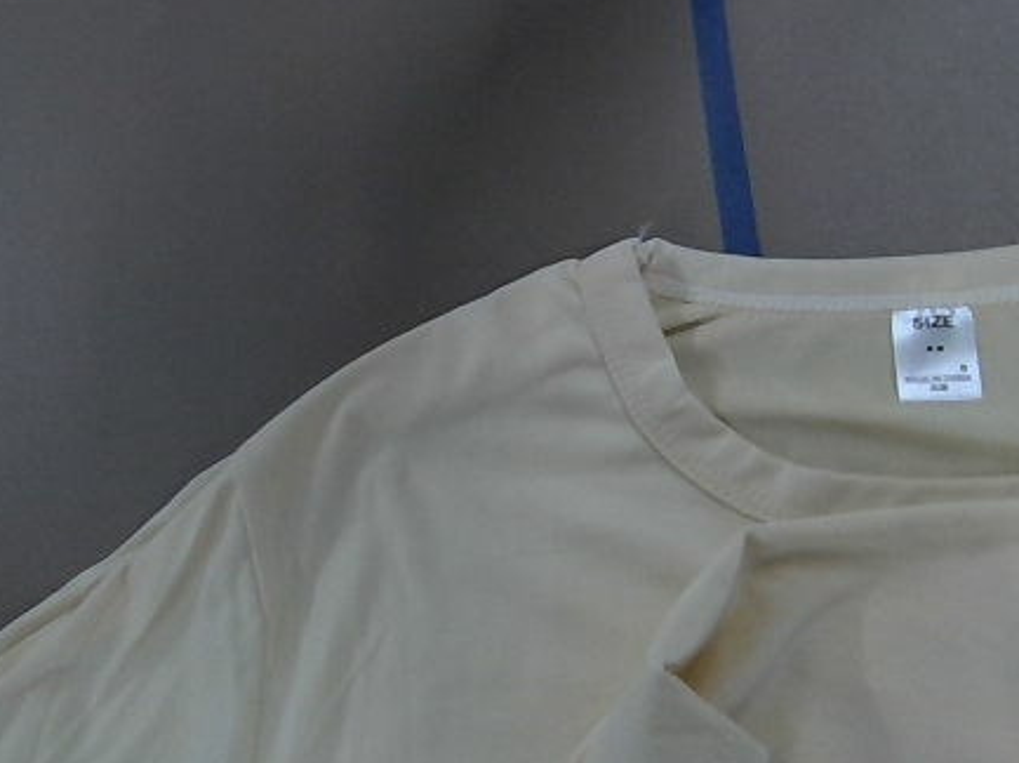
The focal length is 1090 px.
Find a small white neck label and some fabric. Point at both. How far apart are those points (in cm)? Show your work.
Small white neck label: pixel (935, 340), depth ≈ 29.2 cm
Fabric: pixel (605, 596), depth ≈ 29.6 cm
Difference across the image ≈ 11.2 cm
Depth difference = 29.6 - 29.2 = 0.4 cm
Straight-line distance = sqrt(difference across the image^2 + depth difference^2) = sqrt(11.2^2 + 0.4^2) = 11.2 cm
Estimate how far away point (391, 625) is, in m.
0.311
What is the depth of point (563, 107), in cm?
34.9
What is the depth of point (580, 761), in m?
0.283
